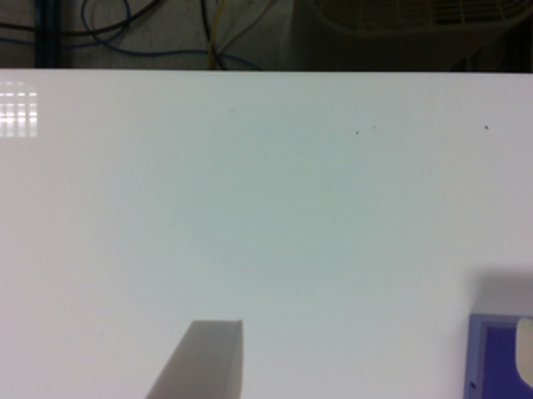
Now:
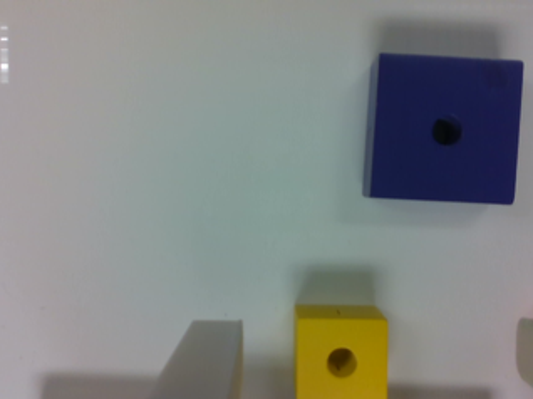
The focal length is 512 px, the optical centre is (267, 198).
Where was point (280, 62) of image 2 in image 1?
[381, 312]
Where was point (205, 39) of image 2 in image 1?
[309, 290]
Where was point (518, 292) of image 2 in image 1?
out of view
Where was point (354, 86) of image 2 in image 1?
[454, 335]
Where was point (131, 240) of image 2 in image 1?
out of view
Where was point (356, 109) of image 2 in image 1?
[455, 357]
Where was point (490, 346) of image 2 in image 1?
out of view
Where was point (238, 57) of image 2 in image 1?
[341, 307]
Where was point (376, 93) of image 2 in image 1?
[482, 361]
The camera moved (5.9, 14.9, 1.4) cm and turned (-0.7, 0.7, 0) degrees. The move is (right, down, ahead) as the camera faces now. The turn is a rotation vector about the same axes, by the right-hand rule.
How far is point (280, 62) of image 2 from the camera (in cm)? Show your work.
In image 1: (381, 312)
Lens distortion: small
Corrected for the turn = (381, 312) rotated by (0.7, -0.7, 0) degrees = (374, 305)
Shift in y = 305 - 62 = 243 px
Pixels from centre = 305 - 198 = 107 px
Depth = (focal length × move down - pixels from centre × move ahead) / shift = (512 × 14.9 - 107 × 1.4) / 243 = (7628.8 - 149.8) / 243 = 7479 / 243 = 30.8 cm
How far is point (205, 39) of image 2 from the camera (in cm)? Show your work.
In image 1: (309, 290)
Lens distortion: small
Corrected for the turn = (309, 290) rotated by (0.7, -0.7, 0) degrees = (303, 283)
Shift in y = 283 - 39 = 244 px
Pixels from centre = 283 - 198 = 85 px
Depth = (focal length × move down - pixels from centre × move ahead) / shift = (512 × 14.9 - 85 × 1.4) / 244 = (7628.8 - 119) / 244 = 7509.8 / 244 = 30.8 cm
